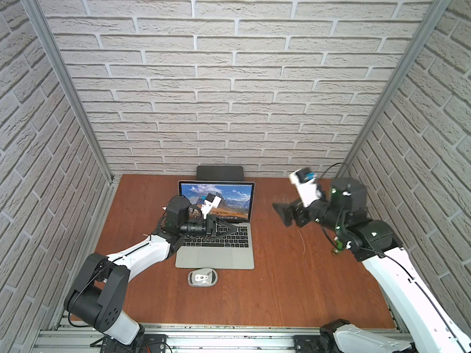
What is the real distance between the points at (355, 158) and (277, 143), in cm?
37.9
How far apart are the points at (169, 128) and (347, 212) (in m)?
0.803
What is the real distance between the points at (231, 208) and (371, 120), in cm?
67.8
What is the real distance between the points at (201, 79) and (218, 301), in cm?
80.9
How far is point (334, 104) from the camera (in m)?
0.966
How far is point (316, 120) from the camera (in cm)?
102.3
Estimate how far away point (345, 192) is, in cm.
48.9
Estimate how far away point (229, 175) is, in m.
1.191
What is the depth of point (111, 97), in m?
0.946
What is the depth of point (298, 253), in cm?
97.1
